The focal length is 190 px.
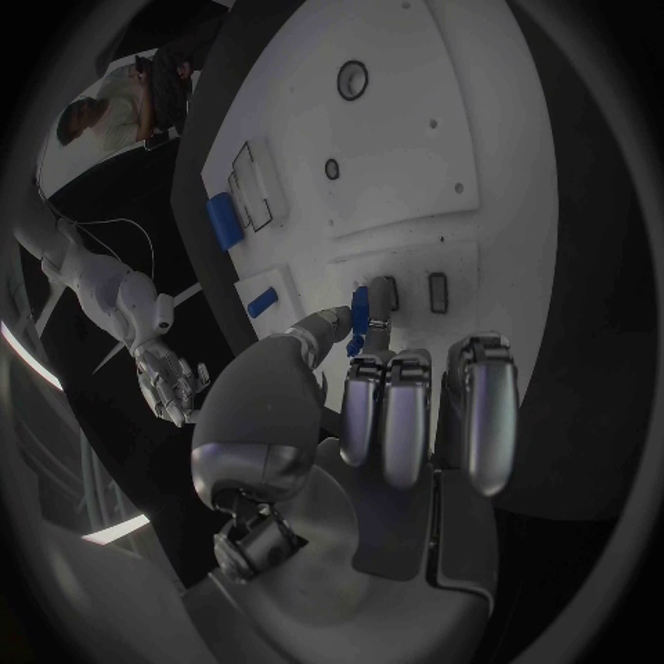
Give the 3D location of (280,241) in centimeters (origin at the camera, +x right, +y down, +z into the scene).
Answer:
(-6.1, -8.1, 19.7)

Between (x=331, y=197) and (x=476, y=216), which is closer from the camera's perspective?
(x=476, y=216)

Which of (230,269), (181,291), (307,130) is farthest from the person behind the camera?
(181,291)

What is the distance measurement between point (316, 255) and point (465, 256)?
5.04 inches

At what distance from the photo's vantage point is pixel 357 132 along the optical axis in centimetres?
9.0

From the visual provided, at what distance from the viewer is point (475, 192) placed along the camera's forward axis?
0.235ft

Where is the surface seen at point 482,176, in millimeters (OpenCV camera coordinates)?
(78, -67, 70)

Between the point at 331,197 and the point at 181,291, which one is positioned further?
the point at 181,291

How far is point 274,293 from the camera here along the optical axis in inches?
8.95

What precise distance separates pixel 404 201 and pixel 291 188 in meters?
0.11

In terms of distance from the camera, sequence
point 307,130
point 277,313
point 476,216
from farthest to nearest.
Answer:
point 277,313, point 307,130, point 476,216

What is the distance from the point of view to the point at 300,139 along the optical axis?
115 millimetres

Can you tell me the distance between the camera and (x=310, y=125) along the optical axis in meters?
0.10

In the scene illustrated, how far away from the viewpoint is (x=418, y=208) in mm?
95

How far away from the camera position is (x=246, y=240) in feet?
0.77

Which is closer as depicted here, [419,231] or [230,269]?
[419,231]

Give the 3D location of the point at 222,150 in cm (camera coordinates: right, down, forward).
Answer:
(-14.6, -18.8, 17.4)

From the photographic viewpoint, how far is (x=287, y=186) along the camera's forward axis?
152 mm

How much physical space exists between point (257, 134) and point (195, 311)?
5.490 ft

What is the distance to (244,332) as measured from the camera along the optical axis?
460 mm

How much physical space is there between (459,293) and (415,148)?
0.07 metres

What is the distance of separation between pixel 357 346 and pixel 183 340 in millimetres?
1718

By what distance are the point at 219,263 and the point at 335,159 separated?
35.7cm
